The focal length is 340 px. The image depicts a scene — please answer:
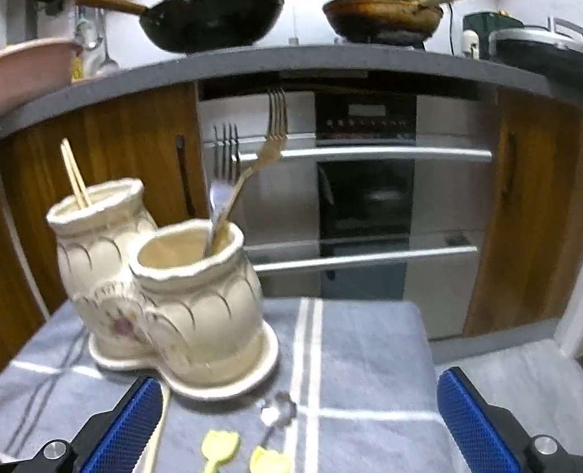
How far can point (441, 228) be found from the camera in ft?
2.26

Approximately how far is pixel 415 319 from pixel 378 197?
37.0 cm

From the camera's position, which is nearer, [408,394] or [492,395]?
[408,394]

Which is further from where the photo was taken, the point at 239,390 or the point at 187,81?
the point at 187,81

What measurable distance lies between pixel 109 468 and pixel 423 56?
65.7cm

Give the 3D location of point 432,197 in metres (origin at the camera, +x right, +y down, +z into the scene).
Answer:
(0.284, -0.086, 0.657)

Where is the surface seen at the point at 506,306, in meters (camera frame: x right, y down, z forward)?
(0.594, 0.177, 0.802)

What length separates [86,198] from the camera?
0.26 meters

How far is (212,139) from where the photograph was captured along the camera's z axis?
58.0 cm

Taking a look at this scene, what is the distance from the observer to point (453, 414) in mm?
89

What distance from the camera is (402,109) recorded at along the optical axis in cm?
58.5

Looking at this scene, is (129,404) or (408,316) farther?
(408,316)

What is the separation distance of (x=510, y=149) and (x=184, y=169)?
0.66 m

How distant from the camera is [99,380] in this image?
0.26m

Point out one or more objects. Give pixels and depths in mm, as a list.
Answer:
- grey striped cloth [356,447]: 195 mm

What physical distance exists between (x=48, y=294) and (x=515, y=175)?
3.641 ft

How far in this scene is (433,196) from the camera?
2.157ft

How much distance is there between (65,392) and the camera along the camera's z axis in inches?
9.52
